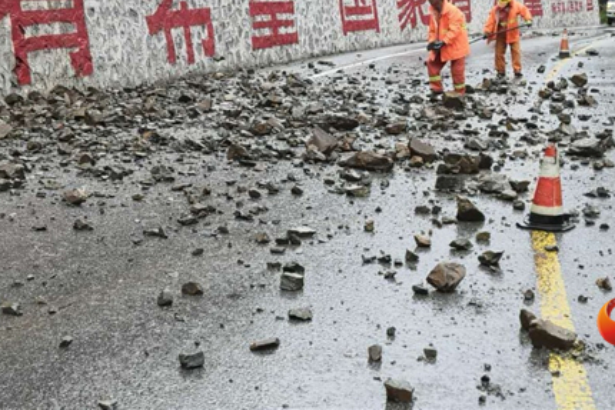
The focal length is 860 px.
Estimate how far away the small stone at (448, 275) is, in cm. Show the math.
Opposite edges: (426, 276), (465, 276)
Real size: about 21.2 cm
Apparent size = 465 - 426 = 39 px
Distance from the camera = focal length * real size / apparent size = 860 * 21.2 / 39 = 467.5 cm
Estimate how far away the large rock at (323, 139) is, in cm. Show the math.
Opposite edges: (309, 134), (335, 149)
Real size: about 29.8 cm
Apparent size = sqrt((335 - 309)^2 + (149 - 134)^2) = 30 px
Distance from the camera = focal length * real size / apparent size = 860 * 29.8 / 30 = 854.3 cm
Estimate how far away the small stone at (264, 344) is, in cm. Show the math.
Opposite edges: (249, 349), (280, 341)
Real size: about 14.8 cm
Apparent size = sqrt((280 - 249)^2 + (349 - 341)^2) = 32 px
Distance from the camera = focal length * real size / apparent size = 860 * 14.8 / 32 = 397.8 cm
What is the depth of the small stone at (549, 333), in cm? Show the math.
Opposite edges: (526, 330), (577, 341)
Real size: about 24.0 cm
Apparent size = sqrt((577 - 526)^2 + (341 - 330)^2) = 52 px
Distance from the camera = focal length * real size / apparent size = 860 * 24.0 / 52 = 396.9 cm
